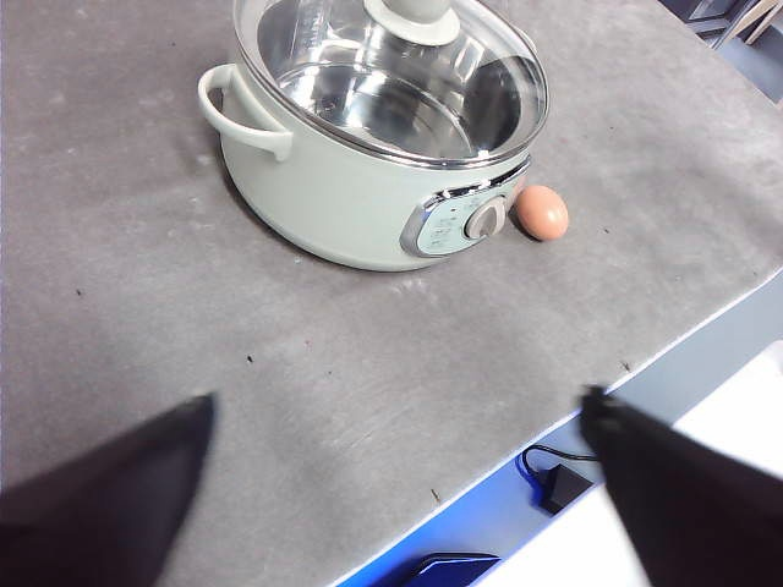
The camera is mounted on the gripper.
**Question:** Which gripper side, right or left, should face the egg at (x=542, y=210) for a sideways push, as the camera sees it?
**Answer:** Right

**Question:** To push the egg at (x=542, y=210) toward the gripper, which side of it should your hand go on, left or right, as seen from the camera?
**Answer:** Right

